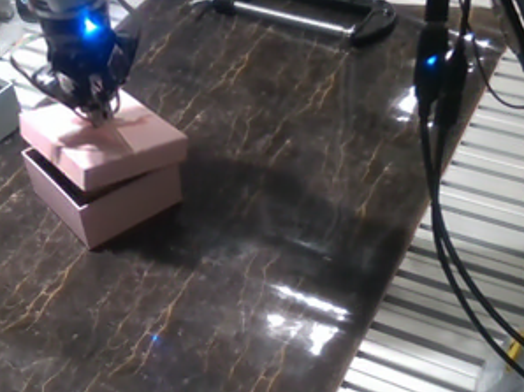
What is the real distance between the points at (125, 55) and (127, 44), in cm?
1.2
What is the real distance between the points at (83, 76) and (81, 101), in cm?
4.2
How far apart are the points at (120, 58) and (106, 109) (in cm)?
6.8
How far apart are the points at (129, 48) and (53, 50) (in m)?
0.095
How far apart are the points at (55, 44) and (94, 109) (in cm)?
11.2
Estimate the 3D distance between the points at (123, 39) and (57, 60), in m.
0.087
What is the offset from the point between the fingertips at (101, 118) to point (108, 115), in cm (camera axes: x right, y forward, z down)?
1.0, -0.8, -0.3
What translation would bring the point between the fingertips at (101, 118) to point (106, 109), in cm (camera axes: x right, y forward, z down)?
0.9, -1.4, -0.8
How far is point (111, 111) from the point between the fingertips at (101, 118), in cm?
2.1
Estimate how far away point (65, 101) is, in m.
0.937
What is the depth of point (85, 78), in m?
0.925
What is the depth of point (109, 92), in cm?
96.6
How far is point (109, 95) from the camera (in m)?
0.970
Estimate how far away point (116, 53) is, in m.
0.958
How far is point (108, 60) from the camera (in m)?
0.924
